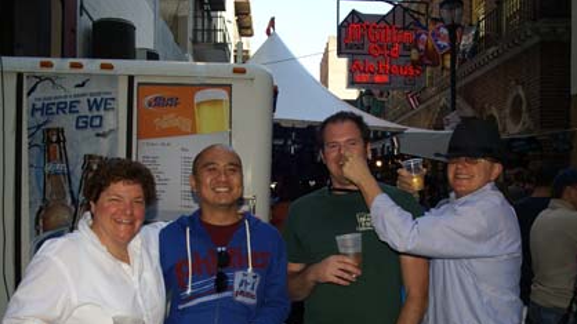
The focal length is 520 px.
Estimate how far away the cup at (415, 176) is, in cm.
217.0
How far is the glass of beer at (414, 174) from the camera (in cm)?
217.0
